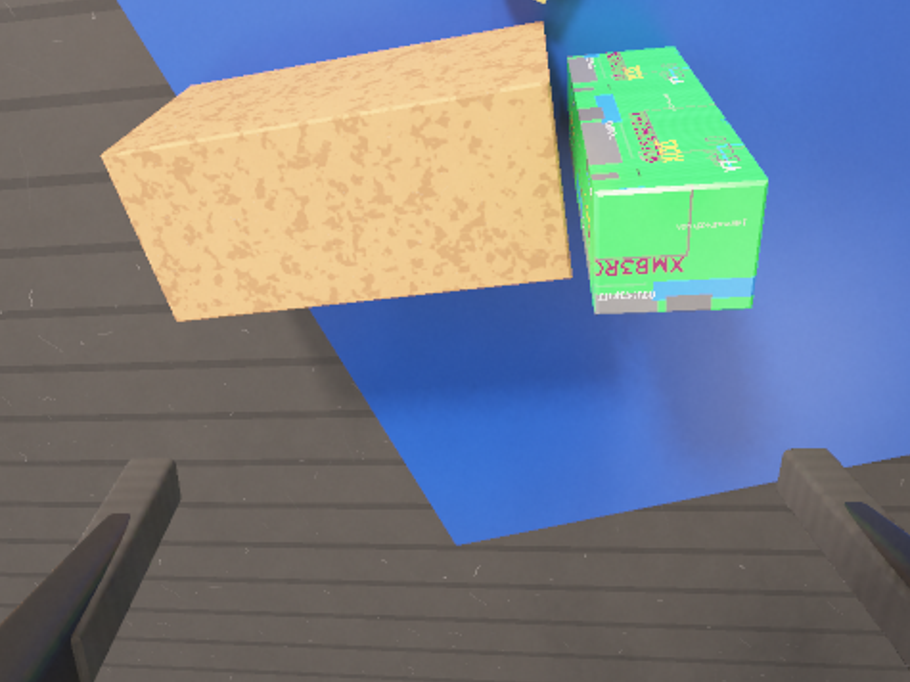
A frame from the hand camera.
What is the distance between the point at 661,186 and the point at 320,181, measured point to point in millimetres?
94 mm.
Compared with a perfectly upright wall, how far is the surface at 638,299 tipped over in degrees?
90 degrees.
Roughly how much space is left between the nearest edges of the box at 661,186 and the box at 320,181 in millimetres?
4 mm.
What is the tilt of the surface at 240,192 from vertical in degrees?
90 degrees.
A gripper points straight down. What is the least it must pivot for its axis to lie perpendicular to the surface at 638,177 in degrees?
90 degrees.
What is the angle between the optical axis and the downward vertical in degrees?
37 degrees.
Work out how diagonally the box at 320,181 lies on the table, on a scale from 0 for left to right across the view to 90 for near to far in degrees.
10 degrees.
